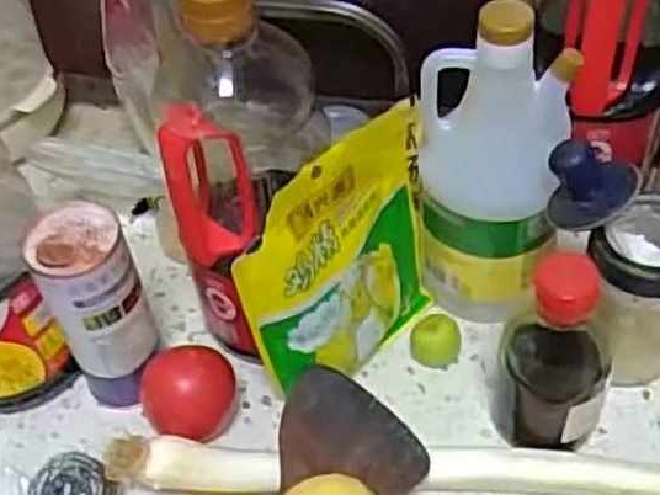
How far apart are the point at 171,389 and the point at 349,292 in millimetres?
120

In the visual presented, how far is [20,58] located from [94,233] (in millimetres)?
309

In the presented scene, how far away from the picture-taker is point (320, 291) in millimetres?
516

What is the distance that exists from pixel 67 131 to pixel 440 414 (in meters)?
0.40

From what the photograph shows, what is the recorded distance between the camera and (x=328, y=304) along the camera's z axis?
1.722ft

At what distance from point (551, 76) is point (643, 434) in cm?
22.3

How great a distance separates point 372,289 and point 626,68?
21.4 centimetres

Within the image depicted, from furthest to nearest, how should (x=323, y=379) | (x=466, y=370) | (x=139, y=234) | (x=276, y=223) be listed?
1. (x=139, y=234)
2. (x=466, y=370)
3. (x=323, y=379)
4. (x=276, y=223)

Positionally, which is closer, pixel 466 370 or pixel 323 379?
pixel 323 379

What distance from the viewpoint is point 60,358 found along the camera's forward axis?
1.855 ft

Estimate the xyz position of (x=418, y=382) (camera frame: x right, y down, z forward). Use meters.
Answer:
(0.056, 0.086, 0.577)

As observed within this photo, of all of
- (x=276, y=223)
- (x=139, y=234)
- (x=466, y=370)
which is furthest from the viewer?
(x=139, y=234)

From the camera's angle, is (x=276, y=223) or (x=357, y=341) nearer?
(x=276, y=223)

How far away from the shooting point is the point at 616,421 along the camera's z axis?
550 millimetres

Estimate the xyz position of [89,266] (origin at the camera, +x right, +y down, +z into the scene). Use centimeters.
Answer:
(-12.8, 1.0, 48.3)

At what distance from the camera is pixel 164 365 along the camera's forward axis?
538 millimetres

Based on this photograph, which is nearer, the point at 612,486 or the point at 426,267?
the point at 612,486

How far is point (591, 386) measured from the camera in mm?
493

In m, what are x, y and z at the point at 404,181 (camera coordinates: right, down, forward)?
(0.045, -0.040, 0.547)

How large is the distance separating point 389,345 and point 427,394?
4.4cm

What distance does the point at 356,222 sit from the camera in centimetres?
52.5

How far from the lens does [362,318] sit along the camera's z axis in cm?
55.7

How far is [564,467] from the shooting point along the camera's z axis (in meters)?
0.52
